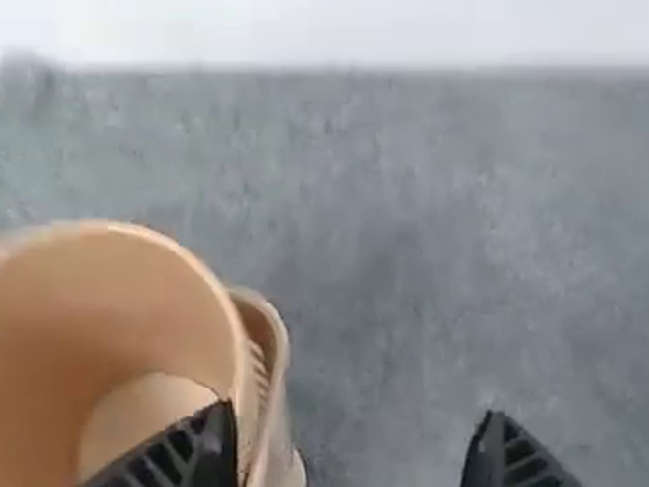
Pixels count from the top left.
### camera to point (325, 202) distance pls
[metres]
0.408 metres

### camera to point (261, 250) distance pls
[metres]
0.395 metres

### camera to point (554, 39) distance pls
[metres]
0.423 metres

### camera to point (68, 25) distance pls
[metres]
0.416 metres

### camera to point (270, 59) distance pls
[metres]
0.438 metres

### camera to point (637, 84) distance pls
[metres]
0.435 metres

